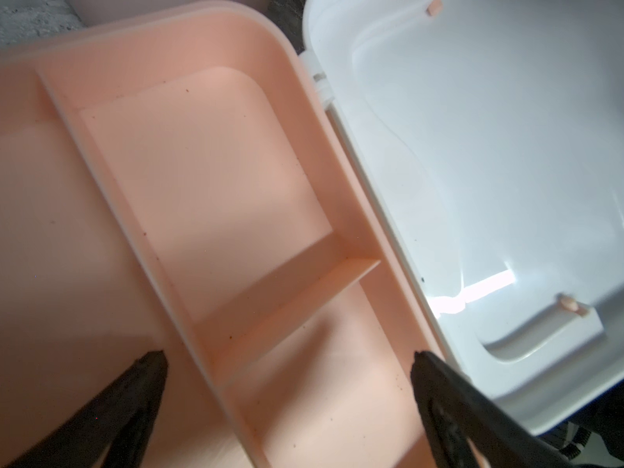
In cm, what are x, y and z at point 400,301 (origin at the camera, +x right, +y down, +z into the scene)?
(4.0, 2.8, 12.4)

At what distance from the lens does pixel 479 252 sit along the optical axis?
0.130 meters

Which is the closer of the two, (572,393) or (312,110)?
(312,110)

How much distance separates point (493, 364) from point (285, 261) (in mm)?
107

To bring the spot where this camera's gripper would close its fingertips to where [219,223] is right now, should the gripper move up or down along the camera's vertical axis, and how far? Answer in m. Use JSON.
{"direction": "up", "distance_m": 0.051}

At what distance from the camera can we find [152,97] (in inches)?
3.85

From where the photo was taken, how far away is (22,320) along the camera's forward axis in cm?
8.8

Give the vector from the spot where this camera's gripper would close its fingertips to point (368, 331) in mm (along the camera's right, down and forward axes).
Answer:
(35, -1, 39)

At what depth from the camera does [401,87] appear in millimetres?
126

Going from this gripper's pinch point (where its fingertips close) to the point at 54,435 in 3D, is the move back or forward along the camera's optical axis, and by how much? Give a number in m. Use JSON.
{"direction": "back", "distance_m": 0.039}

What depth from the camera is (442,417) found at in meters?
0.092

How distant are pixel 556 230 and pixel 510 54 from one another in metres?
0.087

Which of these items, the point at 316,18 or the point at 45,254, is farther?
the point at 316,18

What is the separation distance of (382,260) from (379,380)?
62mm

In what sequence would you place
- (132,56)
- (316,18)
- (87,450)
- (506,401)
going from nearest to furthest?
1. (87,450)
2. (132,56)
3. (316,18)
4. (506,401)

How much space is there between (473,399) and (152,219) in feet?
0.399

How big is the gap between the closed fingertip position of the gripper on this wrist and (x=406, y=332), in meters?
0.061

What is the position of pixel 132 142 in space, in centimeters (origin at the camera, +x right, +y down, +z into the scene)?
(-7.0, -3.3, 9.5)

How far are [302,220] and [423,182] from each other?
0.191 feet

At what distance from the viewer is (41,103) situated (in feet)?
0.263

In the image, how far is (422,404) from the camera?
101 mm

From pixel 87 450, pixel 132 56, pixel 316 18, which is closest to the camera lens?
pixel 87 450

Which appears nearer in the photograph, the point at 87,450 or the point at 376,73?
the point at 87,450

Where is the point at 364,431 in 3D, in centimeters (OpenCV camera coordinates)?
(2.5, 9.0, 13.5)

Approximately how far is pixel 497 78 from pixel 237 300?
0.539 feet

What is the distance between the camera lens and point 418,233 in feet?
0.403

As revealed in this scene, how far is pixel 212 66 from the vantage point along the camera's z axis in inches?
4.12
